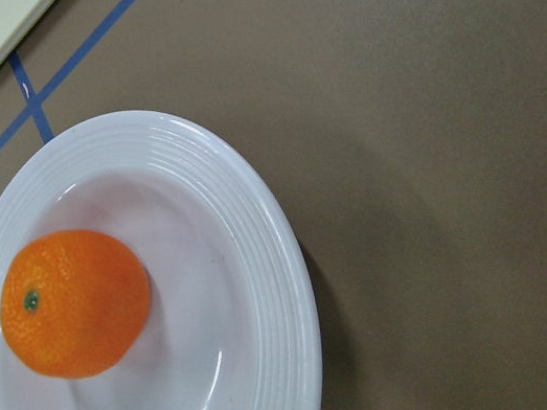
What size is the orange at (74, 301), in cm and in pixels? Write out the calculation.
Real size ~ 6.8 cm
Endpoints: (65, 376), (84, 230)
Size in pixels = sqrt((84 - 65)**2 + (376 - 230)**2) = 147 px
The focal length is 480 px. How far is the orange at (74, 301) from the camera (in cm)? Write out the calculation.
Depth = focal length * real size / size in pixels = 480 * 6.8 / 147 = 22.2 cm
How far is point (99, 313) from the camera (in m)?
0.22
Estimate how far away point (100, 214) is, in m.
0.27
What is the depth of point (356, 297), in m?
0.21
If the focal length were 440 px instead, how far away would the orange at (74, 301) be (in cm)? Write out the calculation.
Depth = focal length * real size / size in pixels = 440 * 6.8 / 147 = 20.4 cm
